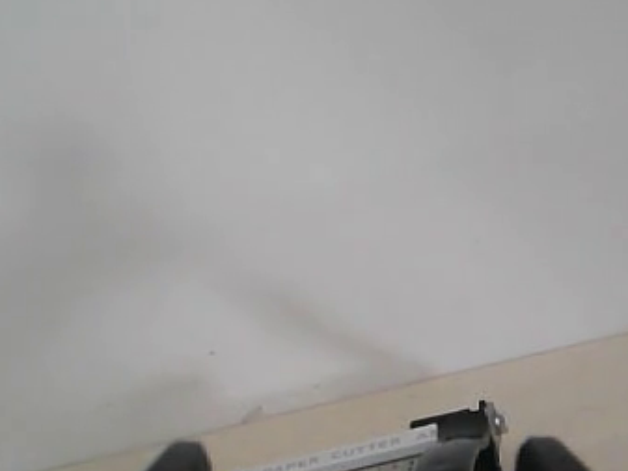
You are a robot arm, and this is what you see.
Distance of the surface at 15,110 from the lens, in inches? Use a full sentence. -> From where the picture was taken, the surface at 15,110 is about 25.3 inches away.
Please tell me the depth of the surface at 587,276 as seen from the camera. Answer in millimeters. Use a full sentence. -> The distance between the lens and the surface at 587,276 is 652 millimeters.
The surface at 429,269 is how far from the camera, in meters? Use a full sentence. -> Relative to the camera, the surface at 429,269 sits at a depth of 0.662 meters.
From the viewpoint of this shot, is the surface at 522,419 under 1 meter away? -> Yes.
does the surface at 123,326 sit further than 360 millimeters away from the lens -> Yes.
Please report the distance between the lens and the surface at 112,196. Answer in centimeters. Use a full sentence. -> Measured from the camera, the surface at 112,196 is 66.3 centimeters away.
